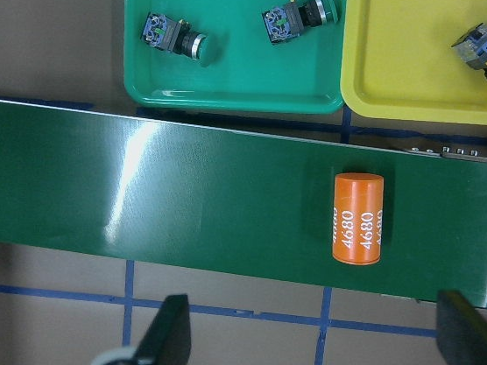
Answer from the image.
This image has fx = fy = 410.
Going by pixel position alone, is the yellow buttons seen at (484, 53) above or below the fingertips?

Above.

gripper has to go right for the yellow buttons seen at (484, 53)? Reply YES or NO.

YES.

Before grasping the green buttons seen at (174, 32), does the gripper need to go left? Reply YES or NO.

YES.

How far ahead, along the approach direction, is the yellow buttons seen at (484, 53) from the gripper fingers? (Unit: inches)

About 11.2 inches.

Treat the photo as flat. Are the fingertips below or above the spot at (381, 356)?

Above.

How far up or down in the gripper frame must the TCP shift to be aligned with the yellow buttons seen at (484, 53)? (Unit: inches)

Up by 5.3 inches.

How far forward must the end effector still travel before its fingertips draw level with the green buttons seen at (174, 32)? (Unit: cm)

About 30.0 centimetres.

